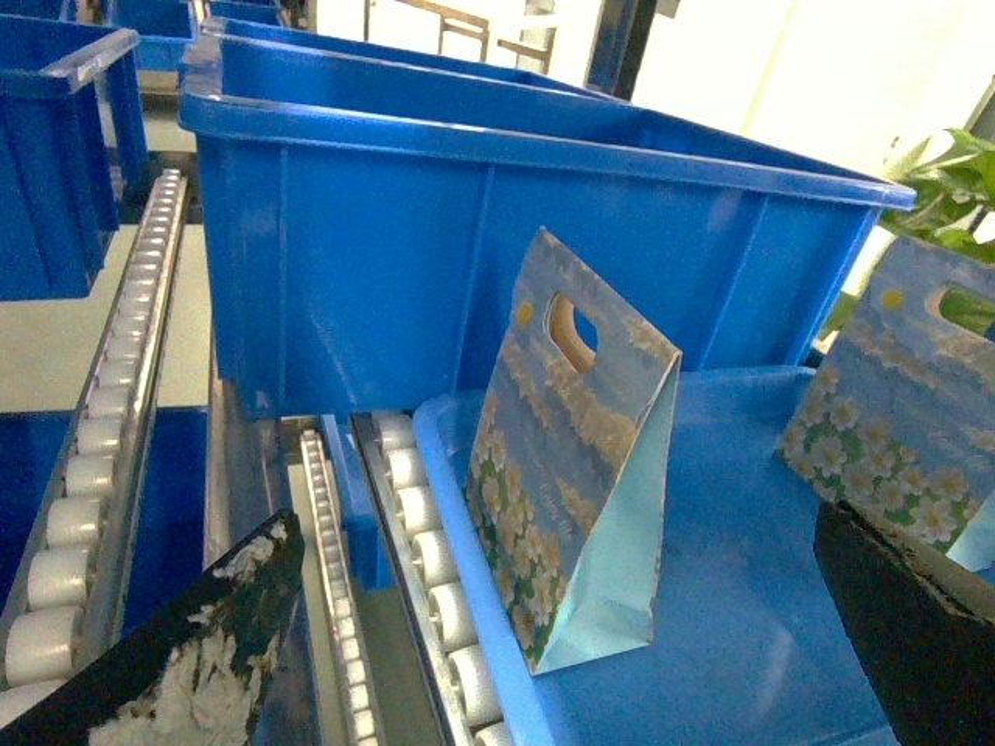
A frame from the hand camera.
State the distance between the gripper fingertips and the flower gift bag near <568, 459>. Approx. 142mm
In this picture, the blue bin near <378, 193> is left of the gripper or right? Left
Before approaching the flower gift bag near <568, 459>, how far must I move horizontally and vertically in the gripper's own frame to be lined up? Right by 14mm, then down by 77mm
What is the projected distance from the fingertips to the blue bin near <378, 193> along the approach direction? Approx. 234mm
